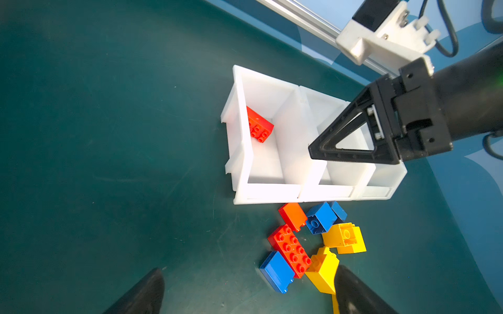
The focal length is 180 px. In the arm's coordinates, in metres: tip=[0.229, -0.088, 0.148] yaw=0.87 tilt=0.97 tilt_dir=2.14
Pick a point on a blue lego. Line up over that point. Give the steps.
Blue lego: pixel (276, 270)
Spot straight below the gripper: (199, 265)
Error right in the image ≈ 0.098 m
Error up in the image ≈ -0.008 m
Image right, in the arm's axes = (cos(yaw), sin(yaw)) = (cos(0.87), sin(0.87)) = (0.645, 0.764)
Image up, in the arm's axes = (-sin(yaw), cos(yaw)) = (-0.764, 0.645)
Move = error right × image right + error up × image up = 0.098 × (0.645, 0.764) + (-0.008) × (-0.764, 0.645) = (0.069, 0.070) m
Goal = tip + move = (0.229, -0.088) + (0.069, 0.070) = (0.298, -0.018) m
Distance to move = √(0.069² + 0.070²) = 0.098 m
Lined up to begin with (within 0.02 m)? 0.098 ≥ 0.02, so no
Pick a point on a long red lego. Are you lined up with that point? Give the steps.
Long red lego: pixel (283, 241)
Spot straight below the gripper: (199, 265)
Error right in the image ≈ 0.111 m
Error up in the image ≈ 0.026 m
Image right, in the arm's axes = (cos(yaw), sin(yaw)) = (cos(0.87), sin(0.87)) = (0.645, 0.764)
Image up, in the arm's axes = (-sin(yaw), cos(yaw)) = (-0.764, 0.645)
Move = error right × image right + error up × image up = 0.111 × (0.645, 0.764) + 0.026 × (-0.764, 0.645) = (0.052, 0.102) m
Goal = tip + move = (0.229, -0.088) + (0.052, 0.102) = (0.281, 0.014) m
Distance to move = √(0.052² + 0.102²) = 0.114 m
Lined up (within 0.02 m)? 0.114 ≥ 0.02, so no
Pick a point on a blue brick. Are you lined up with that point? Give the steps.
Blue brick: pixel (338, 209)
Spot straight below the gripper: (199, 265)
Error right in the image ≈ 0.215 m
Error up in the image ≈ 0.074 m
Image right, in the arm's axes = (cos(yaw), sin(yaw)) = (cos(0.87), sin(0.87)) = (0.645, 0.764)
Image up, in the arm's axes = (-sin(yaw), cos(yaw)) = (-0.764, 0.645)
Move = error right × image right + error up × image up = 0.215 × (0.645, 0.764) + 0.074 × (-0.764, 0.645) = (0.082, 0.212) m
Goal = tip + move = (0.229, -0.088) + (0.082, 0.212) = (0.311, 0.124) m
Distance to move = √(0.082² + 0.212²) = 0.227 m
Lined up (within 0.02 m)? 0.227 ≥ 0.02, so no
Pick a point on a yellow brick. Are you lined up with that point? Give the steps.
Yellow brick: pixel (320, 273)
Spot straight below the gripper: (199, 265)
Error right in the image ≈ 0.161 m
Error up in the image ≈ -0.011 m
Image right, in the arm's axes = (cos(yaw), sin(yaw)) = (cos(0.87), sin(0.87)) = (0.645, 0.764)
Image up, in the arm's axes = (-sin(yaw), cos(yaw)) = (-0.764, 0.645)
Move = error right × image right + error up × image up = 0.161 × (0.645, 0.764) + (-0.011) × (-0.764, 0.645) = (0.112, 0.116) m
Goal = tip + move = (0.229, -0.088) + (0.112, 0.116) = (0.341, 0.028) m
Distance to move = √(0.112² + 0.116²) = 0.161 m
Lined up (within 0.02 m)? 0.161 ≥ 0.02, so no
